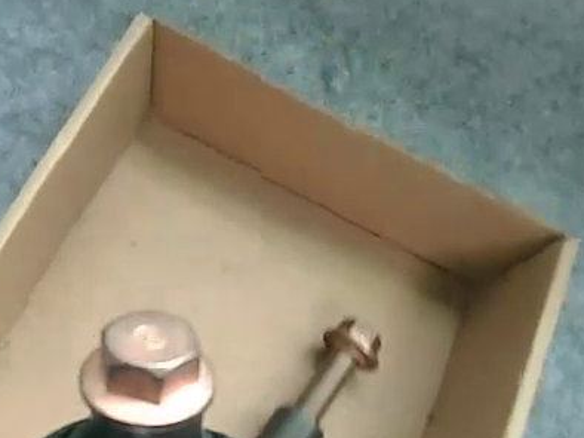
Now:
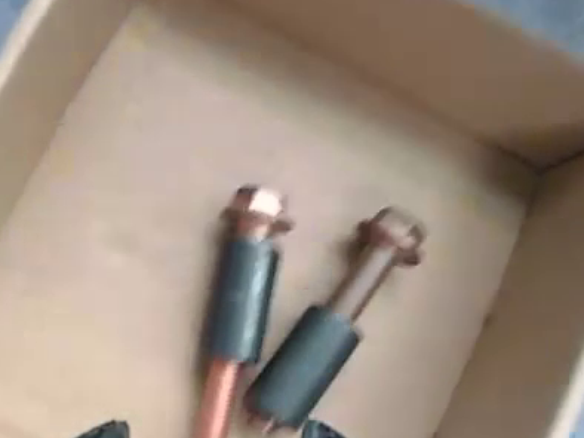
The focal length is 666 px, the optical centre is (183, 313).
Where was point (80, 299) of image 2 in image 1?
[74, 395]
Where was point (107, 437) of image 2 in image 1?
on the gripper
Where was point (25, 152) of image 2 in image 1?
[32, 270]
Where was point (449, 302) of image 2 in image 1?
[397, 398]
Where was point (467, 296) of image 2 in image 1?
[412, 393]
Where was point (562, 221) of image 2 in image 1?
[484, 328]
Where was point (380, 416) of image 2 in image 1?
out of view
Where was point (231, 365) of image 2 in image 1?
out of view
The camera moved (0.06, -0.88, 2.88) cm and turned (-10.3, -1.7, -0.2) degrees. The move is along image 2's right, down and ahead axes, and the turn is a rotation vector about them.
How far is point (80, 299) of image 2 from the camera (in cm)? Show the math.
Match in image 1: (74, 395)
Lens distortion: small
Corrected for the turn = (74, 395) rotated by (10.3, 1.7, 0.2) degrees = (95, 274)
Shift in y = 274 - 299 = -25 px
Pixels from centre = 274 - 313 = -39 px
Depth = (focal length * move down - pixels from centre * move ahead) / shift = (666 * (-0.88) - (-39) * 2.88) / (-25) = (-586.08 - (-112.32)) / (-25) = -473.76 / (-25) = 19.0 cm
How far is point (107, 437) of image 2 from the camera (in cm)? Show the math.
Match in image 1: it moves with the camera, so can't triangulate
Depth by eye: about 11.6 cm
